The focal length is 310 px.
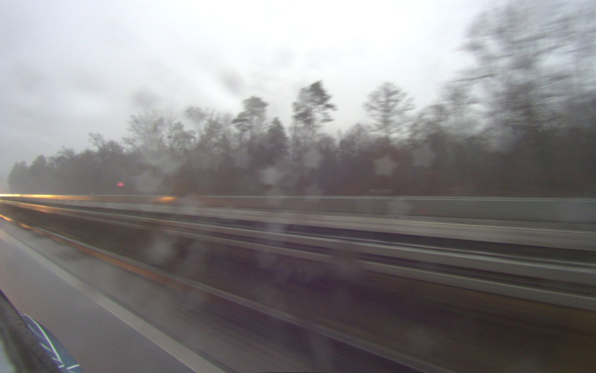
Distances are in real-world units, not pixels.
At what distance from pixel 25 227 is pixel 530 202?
17.2m

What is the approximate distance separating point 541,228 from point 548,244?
1.61ft

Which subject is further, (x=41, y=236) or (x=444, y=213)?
(x=41, y=236)

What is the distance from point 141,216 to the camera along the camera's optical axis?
28.8 ft

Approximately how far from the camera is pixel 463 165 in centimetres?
4688

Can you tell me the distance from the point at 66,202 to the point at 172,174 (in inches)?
1940

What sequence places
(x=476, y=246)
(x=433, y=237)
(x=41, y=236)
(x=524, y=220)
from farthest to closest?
(x=41, y=236) > (x=433, y=237) > (x=476, y=246) > (x=524, y=220)

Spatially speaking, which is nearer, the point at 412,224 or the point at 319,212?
the point at 412,224

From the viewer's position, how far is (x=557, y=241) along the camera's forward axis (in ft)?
9.76

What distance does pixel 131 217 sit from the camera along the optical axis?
26.2ft

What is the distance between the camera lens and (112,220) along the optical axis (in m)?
7.95

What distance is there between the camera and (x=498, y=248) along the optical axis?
3343 mm

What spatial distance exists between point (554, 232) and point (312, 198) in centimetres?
257

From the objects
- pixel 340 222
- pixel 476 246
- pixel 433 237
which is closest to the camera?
pixel 476 246

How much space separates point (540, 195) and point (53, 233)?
42.4ft

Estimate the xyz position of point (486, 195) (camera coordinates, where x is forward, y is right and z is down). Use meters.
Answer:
(3.04, 1.89, 0.10)

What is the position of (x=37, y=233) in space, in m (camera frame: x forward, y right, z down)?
(11.67, -9.65, 1.76)

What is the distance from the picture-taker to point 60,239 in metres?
9.45

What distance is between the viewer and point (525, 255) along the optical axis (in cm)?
298

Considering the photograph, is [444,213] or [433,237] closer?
[444,213]

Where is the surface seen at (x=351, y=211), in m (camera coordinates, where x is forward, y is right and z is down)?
(3.90, 0.74, 0.32)

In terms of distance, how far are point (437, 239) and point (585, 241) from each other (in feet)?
4.12

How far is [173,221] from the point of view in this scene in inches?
289
